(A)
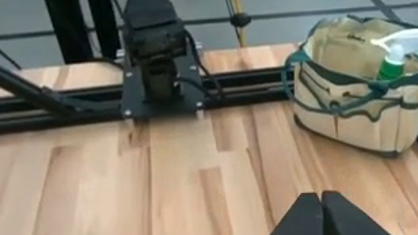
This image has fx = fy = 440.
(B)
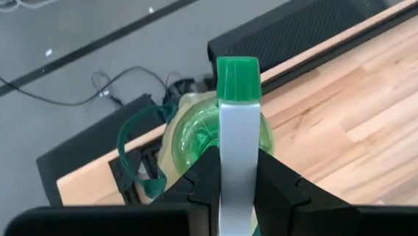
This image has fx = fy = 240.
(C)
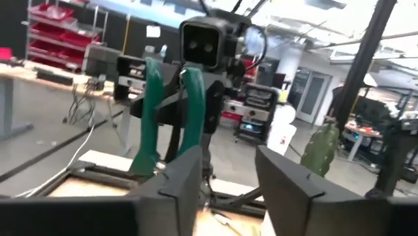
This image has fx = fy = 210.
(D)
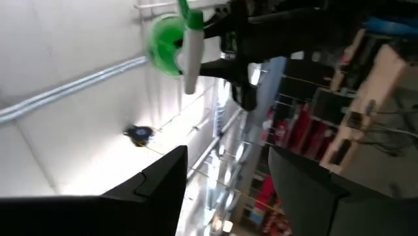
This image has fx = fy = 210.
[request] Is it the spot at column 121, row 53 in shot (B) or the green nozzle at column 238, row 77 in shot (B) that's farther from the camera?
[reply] spot at column 121, row 53 in shot (B)
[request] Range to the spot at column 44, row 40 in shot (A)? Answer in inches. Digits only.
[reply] 110.5
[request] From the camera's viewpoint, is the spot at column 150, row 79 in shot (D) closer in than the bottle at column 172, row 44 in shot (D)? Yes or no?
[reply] no
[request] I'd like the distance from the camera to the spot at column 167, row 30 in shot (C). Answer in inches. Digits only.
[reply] 184.8
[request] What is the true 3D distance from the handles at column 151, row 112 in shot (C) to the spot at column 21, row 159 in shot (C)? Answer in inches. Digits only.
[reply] 102.1
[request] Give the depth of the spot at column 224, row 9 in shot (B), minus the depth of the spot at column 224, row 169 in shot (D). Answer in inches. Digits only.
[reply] -144.9
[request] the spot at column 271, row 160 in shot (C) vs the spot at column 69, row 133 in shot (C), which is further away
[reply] spot at column 69, row 133 in shot (C)
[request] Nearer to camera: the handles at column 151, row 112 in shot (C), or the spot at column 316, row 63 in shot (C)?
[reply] handles at column 151, row 112 in shot (C)
